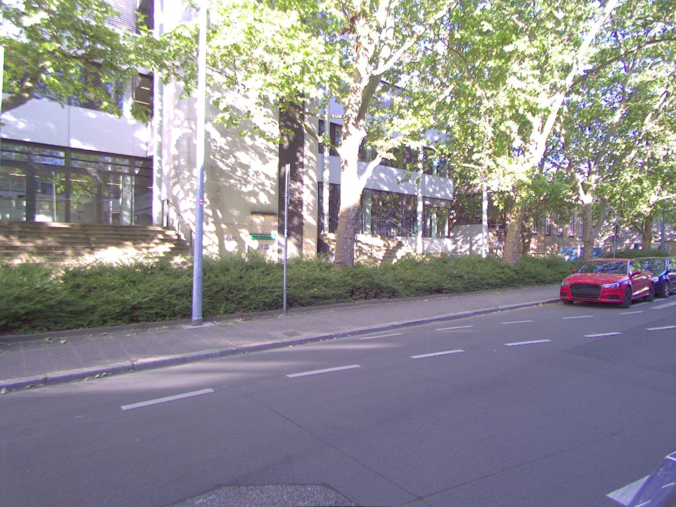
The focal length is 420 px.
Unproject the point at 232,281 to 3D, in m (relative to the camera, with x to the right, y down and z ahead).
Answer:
(-2.30, 0.58, 9.17)

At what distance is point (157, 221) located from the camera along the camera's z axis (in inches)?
643

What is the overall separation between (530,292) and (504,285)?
0.98m

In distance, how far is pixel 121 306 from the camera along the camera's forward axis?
7431mm

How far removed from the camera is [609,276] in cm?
1204

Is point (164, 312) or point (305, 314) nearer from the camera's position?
point (164, 312)

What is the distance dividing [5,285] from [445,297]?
34.8 ft

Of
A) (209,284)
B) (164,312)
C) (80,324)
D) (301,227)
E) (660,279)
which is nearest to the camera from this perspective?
(80,324)

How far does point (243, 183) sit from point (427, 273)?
8696 millimetres

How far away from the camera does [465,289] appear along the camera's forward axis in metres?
14.0

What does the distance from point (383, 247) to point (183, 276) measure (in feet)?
45.6

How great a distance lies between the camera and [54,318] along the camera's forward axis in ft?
22.5

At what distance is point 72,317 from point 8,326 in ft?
2.77

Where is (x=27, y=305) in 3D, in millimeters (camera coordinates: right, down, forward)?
(-4814, 777, 6570)

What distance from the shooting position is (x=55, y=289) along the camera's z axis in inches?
281

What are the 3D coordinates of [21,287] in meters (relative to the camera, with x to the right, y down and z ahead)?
(-5.01, 0.52, 6.71)

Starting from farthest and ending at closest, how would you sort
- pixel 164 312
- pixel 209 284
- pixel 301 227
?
pixel 301 227 > pixel 209 284 > pixel 164 312

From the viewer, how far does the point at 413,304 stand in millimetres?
11149

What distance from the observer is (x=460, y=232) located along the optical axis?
1756 inches

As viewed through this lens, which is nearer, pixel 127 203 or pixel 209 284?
pixel 209 284

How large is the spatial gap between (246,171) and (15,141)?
908 centimetres

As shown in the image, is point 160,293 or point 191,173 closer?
point 160,293

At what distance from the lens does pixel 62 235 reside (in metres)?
13.4
